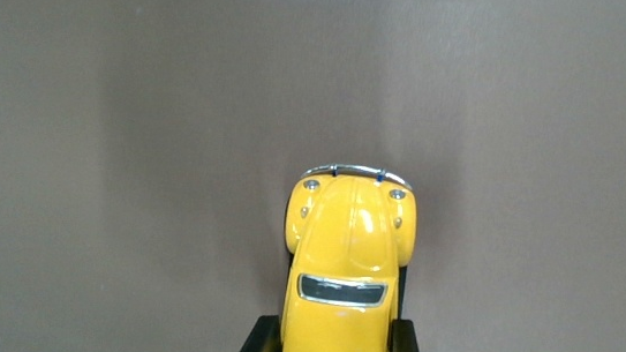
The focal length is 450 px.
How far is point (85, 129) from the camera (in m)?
0.169
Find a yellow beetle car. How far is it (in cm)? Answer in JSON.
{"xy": [342, 301], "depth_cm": 14.7}
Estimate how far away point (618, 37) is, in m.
0.168
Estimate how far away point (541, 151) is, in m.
0.170
